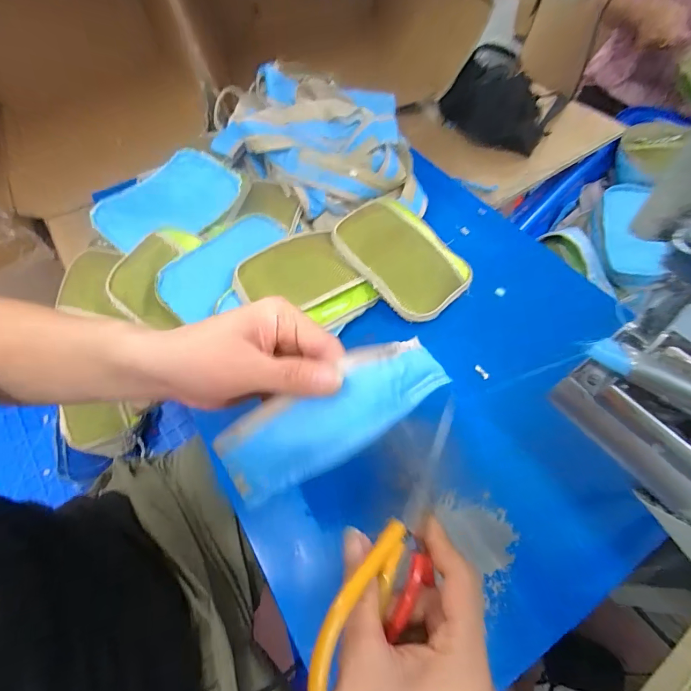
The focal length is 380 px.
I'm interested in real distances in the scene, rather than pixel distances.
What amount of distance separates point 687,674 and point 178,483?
50.5 centimetres

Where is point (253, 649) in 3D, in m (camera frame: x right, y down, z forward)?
(-0.101, 0.333, 0.421)

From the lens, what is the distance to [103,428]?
0.751 m

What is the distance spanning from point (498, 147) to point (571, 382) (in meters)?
0.718

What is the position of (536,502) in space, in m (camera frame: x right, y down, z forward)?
(0.215, 0.177, 0.433)

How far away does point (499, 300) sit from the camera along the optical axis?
1.817ft

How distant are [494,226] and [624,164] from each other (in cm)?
48.6

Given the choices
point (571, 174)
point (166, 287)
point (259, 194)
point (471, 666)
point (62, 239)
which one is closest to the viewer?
point (471, 666)

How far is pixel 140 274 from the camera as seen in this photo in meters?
0.469

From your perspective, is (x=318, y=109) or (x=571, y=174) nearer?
(x=318, y=109)

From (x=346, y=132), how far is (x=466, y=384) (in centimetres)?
45.8

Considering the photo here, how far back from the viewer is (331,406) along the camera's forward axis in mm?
231

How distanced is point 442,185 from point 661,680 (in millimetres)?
643

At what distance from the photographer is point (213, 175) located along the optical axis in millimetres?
569

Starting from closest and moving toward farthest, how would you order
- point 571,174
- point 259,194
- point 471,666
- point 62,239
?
point 471,666, point 259,194, point 62,239, point 571,174

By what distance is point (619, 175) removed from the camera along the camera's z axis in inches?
33.93

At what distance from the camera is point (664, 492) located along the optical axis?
200mm

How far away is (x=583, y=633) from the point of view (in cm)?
70.5

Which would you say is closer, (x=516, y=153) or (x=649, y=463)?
(x=649, y=463)

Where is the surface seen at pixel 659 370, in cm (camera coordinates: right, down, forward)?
(14.5, 1.2, 17.8)

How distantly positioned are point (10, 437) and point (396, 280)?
848 millimetres

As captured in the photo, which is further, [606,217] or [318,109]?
[606,217]

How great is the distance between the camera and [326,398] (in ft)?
0.765
